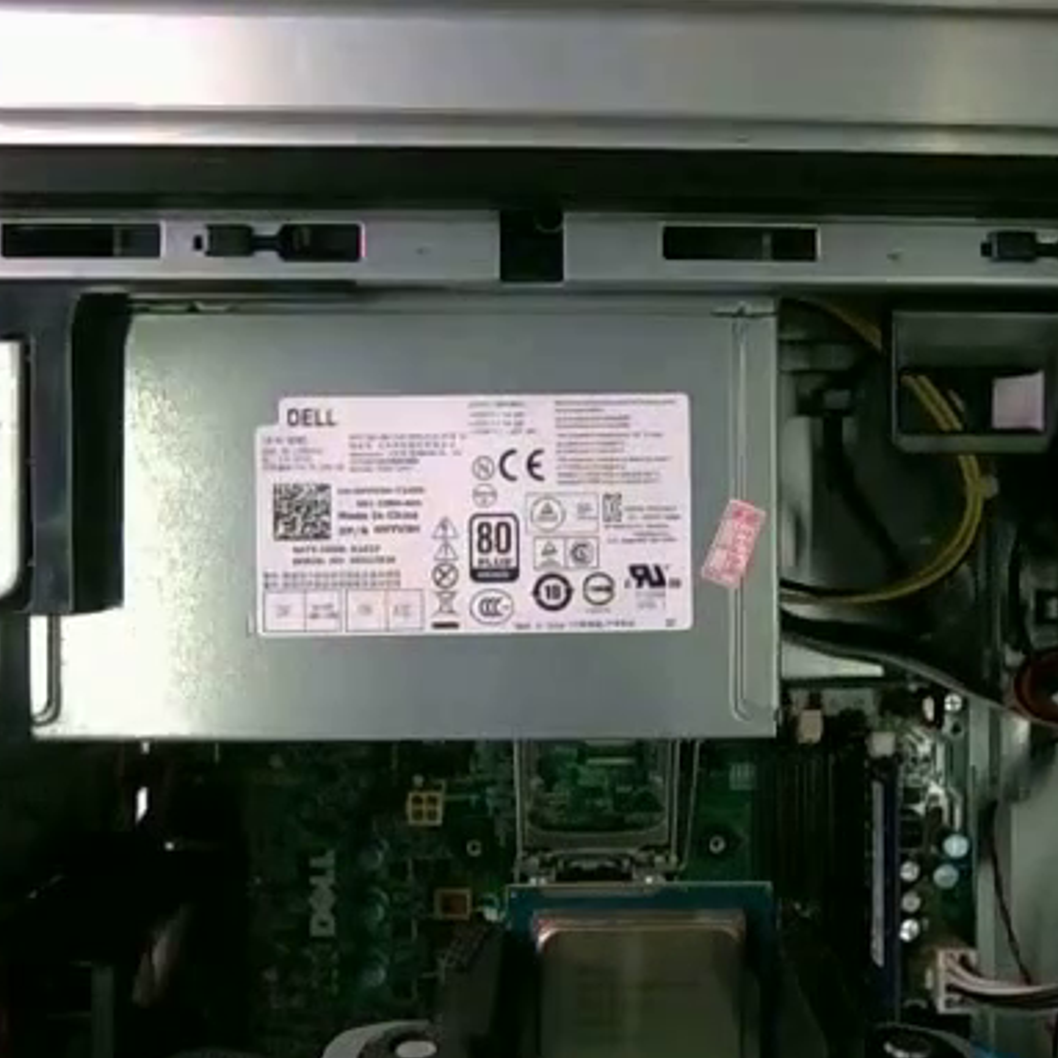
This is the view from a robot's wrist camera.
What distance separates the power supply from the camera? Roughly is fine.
8 in
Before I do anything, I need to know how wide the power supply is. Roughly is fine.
4 in
